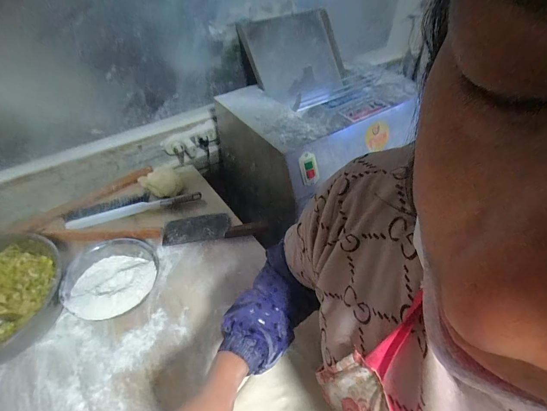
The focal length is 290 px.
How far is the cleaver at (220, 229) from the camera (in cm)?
78.0
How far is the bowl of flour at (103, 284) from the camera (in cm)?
61.4
